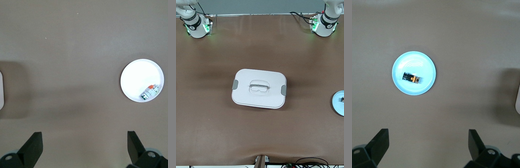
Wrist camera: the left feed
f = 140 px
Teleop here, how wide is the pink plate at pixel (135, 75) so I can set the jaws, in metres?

around 0.187 m

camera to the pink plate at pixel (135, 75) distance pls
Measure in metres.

around 0.620 m

